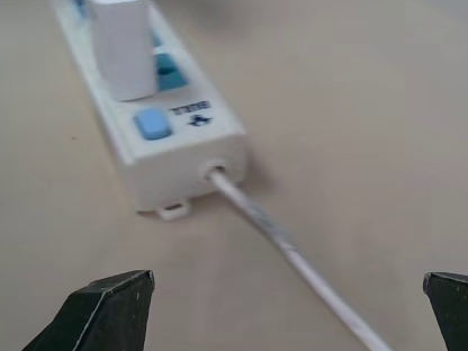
Looking through the camera, the blue switch at pixel (152, 124) is about 0.20 meters away.
